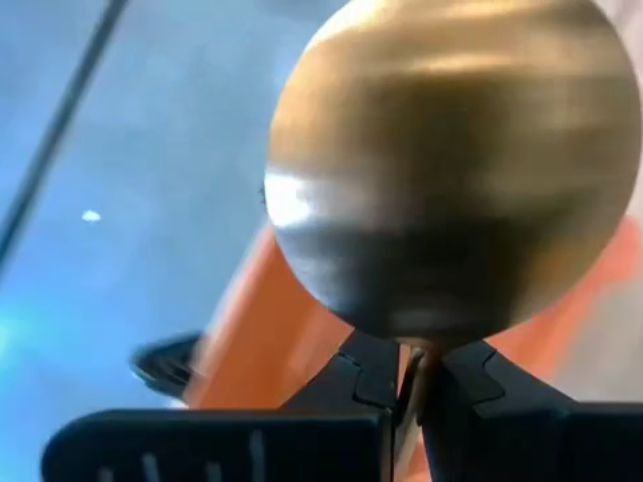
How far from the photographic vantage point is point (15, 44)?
1699 millimetres

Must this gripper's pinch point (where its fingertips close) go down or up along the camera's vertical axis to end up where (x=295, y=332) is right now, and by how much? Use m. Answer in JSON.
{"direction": "down", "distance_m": 0.038}

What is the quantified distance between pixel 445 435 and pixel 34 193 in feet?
6.181

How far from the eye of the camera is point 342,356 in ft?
0.241

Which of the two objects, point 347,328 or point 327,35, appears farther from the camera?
point 347,328

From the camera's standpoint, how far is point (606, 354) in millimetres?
219

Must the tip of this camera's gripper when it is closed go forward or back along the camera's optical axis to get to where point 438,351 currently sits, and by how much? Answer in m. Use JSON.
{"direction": "back", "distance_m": 0.037}

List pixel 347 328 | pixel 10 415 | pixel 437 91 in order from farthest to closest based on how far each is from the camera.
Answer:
pixel 10 415, pixel 347 328, pixel 437 91

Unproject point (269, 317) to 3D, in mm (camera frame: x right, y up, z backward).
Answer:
(-28, -43, -247)

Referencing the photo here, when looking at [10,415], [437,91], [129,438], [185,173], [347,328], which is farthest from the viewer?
[10,415]

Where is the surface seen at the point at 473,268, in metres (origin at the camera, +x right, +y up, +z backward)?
(0.022, -0.004, -0.061)

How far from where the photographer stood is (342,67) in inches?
2.45

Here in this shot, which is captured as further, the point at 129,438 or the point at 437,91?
the point at 437,91

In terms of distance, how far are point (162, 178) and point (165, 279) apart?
1.059ft

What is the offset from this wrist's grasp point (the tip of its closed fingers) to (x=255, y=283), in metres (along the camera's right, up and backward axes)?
(-0.053, -0.001, -0.108)

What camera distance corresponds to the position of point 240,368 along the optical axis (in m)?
0.237

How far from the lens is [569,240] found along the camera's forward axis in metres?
0.061

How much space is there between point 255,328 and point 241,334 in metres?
0.011

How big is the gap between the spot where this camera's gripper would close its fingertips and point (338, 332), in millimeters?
166

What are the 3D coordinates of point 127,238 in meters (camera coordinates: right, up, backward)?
(-0.629, 0.006, -1.485)

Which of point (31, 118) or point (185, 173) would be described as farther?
point (31, 118)

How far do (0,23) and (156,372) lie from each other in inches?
79.60

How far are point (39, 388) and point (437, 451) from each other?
1871 millimetres

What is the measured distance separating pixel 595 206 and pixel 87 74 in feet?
5.992

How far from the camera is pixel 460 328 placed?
66 mm

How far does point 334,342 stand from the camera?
269mm

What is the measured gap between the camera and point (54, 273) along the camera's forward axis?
158.4 cm
